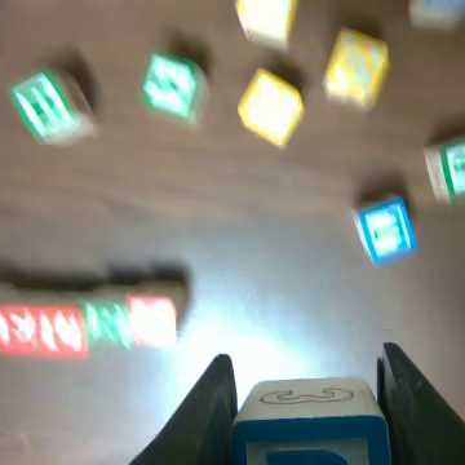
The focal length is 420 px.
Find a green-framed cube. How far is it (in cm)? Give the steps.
Pixel: (175, 85)
Opposite edges: (166, 113), (184, 58)
Apparent span = √((184 − 166)² + (113 − 58)²) = 58 px
Actual span ≈ 3.4 cm
Depth = focal length × actual span ÷ apparent span = 420 × 3.4 ÷ 58 = 24.6 cm
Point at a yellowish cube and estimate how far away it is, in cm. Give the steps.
Pixel: (271, 110)
Opposite edges: (256, 133), (286, 82)
Apparent span = √((286 − 256)² + (133 − 82)²) = 59 px
Actual span ≈ 3.5 cm
Depth = focal length × actual span ÷ apparent span = 420 × 3.5 ÷ 59 = 24.9 cm
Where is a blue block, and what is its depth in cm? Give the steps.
Pixel: (384, 224)
Opposite edges: (363, 239), (411, 223)
Apparent span = √((411 − 363)² + (239 − 223)²) = 51 px
Actual span ≈ 3.2 cm
Depth = focal length × actual span ÷ apparent span = 420 × 3.2 ÷ 51 = 26.4 cm
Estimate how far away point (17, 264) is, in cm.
29.9
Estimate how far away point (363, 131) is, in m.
0.286
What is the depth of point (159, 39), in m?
0.274
